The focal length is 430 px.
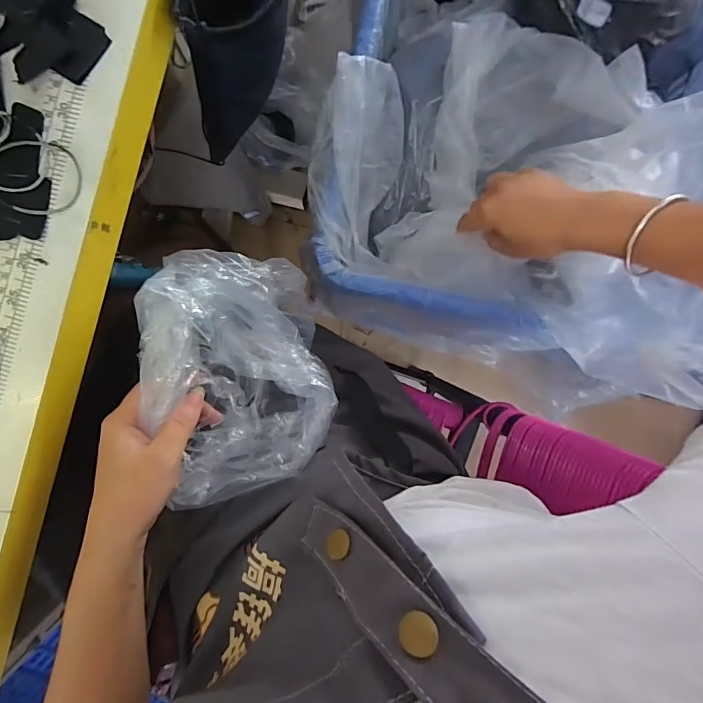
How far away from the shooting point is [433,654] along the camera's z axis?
0.172 metres

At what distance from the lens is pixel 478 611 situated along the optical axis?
183 millimetres

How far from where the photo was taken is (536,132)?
53.1 cm

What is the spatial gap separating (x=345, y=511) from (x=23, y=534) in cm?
23.6

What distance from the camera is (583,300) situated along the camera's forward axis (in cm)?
42.7

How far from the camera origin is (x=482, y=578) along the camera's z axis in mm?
196

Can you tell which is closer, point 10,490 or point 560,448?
point 10,490

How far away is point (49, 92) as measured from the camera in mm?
249

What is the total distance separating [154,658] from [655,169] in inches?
22.69

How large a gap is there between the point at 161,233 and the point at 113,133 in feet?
2.037

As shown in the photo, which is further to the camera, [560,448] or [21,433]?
[560,448]

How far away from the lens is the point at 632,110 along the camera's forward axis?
447mm

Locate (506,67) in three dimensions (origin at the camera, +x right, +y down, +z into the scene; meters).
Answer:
(0.173, -0.328, 0.509)

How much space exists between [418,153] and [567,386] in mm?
343

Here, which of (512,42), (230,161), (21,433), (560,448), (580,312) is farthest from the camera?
(230,161)

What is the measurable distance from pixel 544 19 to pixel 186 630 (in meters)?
0.724

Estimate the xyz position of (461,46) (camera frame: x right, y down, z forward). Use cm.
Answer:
(10.9, -31.8, 45.3)

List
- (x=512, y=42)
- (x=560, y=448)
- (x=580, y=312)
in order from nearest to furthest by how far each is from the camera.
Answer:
(x=560, y=448) → (x=580, y=312) → (x=512, y=42)

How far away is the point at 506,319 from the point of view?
1.479 feet

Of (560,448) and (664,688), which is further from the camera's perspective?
(560,448)

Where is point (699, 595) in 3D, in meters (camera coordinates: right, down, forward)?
(0.116, 0.083, 0.166)

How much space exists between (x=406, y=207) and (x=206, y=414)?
34.6 centimetres

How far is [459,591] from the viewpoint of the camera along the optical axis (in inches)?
7.55
